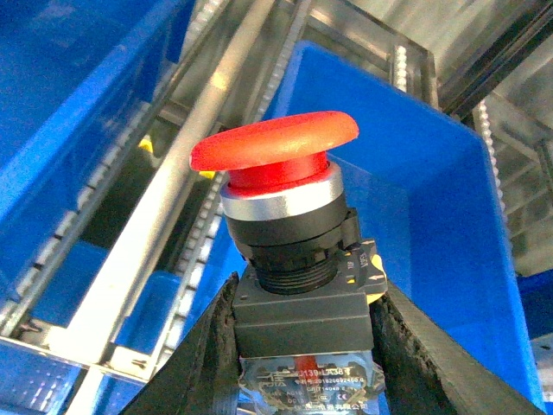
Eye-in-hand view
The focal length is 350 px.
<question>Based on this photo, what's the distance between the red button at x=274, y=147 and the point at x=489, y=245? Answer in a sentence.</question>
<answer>The distance of the red button at x=274, y=147 from the point at x=489, y=245 is about 19.5 inches.</answer>
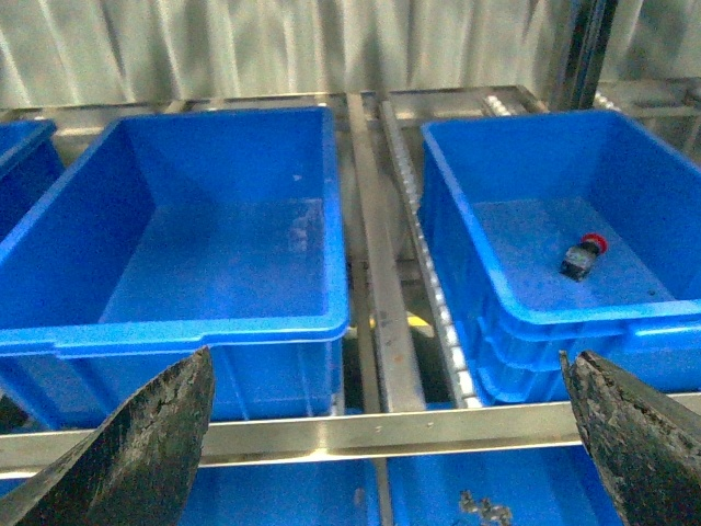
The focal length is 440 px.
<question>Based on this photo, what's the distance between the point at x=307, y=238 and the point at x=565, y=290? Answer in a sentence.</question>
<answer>The distance of the point at x=307, y=238 from the point at x=565, y=290 is about 16.3 inches.</answer>
